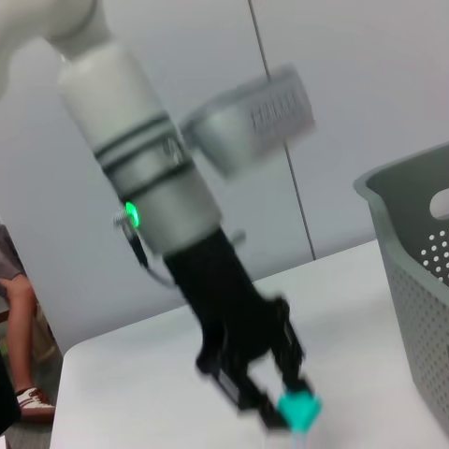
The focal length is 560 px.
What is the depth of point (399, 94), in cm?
74.0
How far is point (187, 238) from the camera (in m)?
0.39
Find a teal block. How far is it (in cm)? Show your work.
Position in the image: (300, 407)
Endpoints: (288, 423), (308, 392)
Size in pixels = sqrt((308 - 288)^2 + (423 - 392)^2) = 37 px
True size: about 2.7 cm
Depth = focal length * true size / size in pixels = 560 * 2.7 / 37 = 40.9 cm
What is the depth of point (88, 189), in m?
0.75
